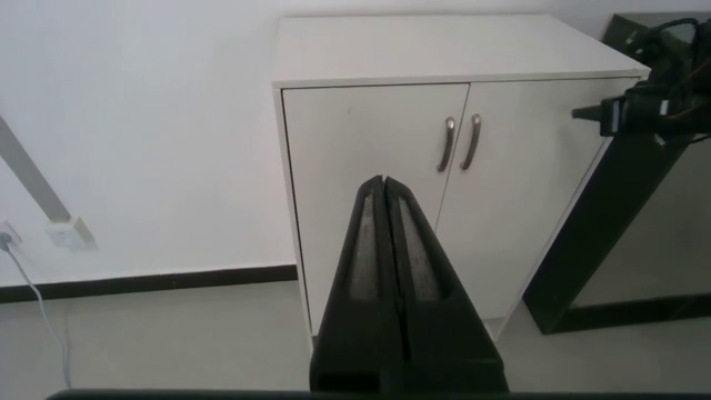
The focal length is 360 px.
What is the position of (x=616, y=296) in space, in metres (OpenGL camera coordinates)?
(0.709, -0.247, -0.983)

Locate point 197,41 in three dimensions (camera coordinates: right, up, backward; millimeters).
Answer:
(-298, 308, -678)

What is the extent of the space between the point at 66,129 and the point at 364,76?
0.693m

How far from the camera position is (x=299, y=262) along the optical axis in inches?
26.13

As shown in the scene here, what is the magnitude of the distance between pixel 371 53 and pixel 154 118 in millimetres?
511

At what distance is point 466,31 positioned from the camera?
614mm

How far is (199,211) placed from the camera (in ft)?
3.100

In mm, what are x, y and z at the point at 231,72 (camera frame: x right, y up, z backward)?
(-248, 265, -723)

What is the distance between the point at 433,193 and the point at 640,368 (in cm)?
95.3

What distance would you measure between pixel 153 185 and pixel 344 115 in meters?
0.619

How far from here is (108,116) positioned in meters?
0.750

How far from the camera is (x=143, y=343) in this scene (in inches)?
40.06

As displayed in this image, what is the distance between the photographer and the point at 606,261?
837mm

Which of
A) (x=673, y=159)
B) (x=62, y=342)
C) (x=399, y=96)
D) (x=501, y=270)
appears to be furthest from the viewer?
(x=62, y=342)

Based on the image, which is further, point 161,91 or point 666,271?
point 666,271

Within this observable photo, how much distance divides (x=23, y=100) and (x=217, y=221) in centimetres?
46.2

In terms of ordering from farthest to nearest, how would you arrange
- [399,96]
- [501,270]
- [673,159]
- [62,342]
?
1. [62,342]
2. [501,270]
3. [673,159]
4. [399,96]

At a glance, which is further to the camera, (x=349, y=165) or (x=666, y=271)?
(x=666, y=271)

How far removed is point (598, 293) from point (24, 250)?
152.8 cm

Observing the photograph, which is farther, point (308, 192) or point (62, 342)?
point (62, 342)

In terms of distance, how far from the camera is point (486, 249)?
29.29 inches

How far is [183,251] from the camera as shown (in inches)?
40.85

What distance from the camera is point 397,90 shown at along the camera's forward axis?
47.6 cm
